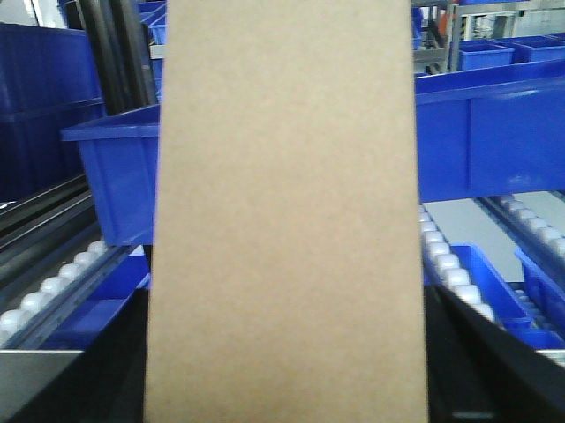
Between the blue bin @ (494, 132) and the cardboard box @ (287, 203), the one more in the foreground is the cardboard box.
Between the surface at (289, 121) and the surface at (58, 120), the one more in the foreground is the surface at (289, 121).
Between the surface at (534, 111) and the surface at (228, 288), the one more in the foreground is the surface at (228, 288).
